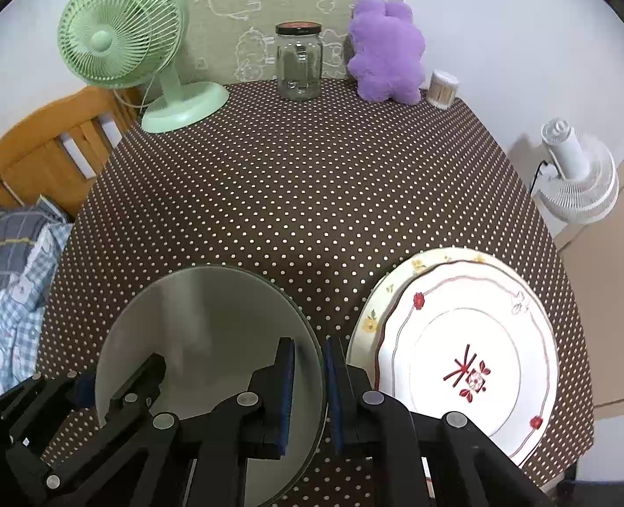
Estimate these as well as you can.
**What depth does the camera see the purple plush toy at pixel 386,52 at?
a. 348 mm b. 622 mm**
a

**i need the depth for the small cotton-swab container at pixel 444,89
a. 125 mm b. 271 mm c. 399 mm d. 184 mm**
c

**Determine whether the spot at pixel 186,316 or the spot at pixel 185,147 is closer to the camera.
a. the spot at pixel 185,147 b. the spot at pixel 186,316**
b

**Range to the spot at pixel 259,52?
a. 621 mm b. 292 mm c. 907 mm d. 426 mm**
d

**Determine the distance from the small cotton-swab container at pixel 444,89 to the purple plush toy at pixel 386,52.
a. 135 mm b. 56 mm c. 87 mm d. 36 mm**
a

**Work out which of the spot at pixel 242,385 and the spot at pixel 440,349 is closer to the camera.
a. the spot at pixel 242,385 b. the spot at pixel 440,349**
a

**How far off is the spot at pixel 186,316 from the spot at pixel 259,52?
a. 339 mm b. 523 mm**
b

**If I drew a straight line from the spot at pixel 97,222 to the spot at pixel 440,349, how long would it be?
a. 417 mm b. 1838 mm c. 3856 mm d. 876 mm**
a

